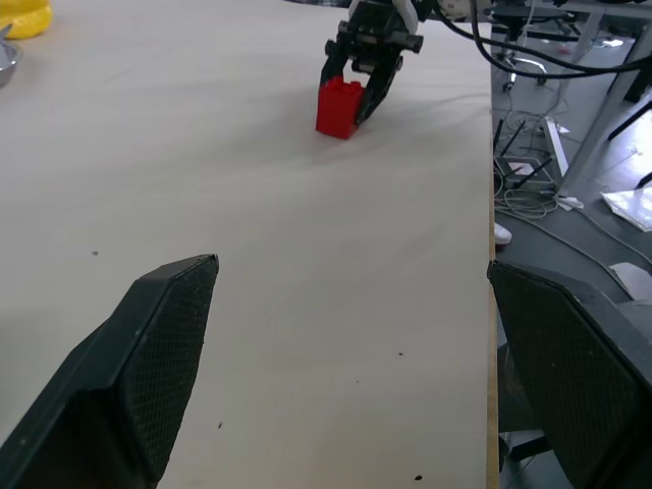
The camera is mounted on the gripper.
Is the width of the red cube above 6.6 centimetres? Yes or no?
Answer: No
